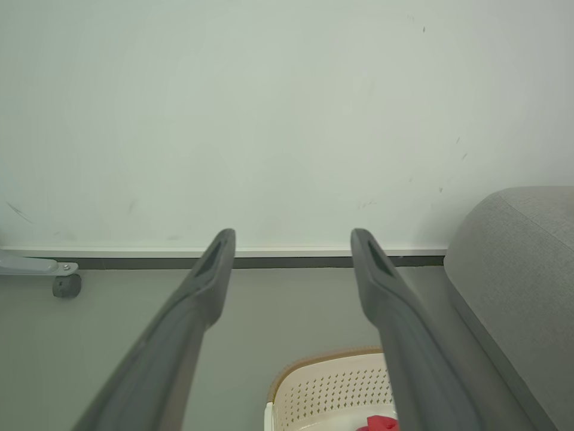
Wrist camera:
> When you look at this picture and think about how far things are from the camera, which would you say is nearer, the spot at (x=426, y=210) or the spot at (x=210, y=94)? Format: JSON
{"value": "spot at (x=210, y=94)"}
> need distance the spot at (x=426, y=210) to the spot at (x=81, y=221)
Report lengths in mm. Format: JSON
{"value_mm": 848}
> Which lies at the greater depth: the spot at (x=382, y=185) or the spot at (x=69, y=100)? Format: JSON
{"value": "spot at (x=382, y=185)"}
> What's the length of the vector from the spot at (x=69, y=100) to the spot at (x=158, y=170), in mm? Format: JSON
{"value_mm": 200}
